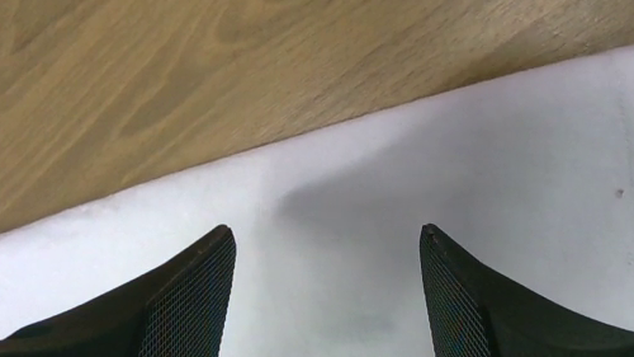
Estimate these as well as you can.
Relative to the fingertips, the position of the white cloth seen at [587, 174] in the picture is higher.
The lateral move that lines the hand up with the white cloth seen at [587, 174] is 0.076 meters to the right.
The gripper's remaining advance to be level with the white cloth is 0.009 meters.
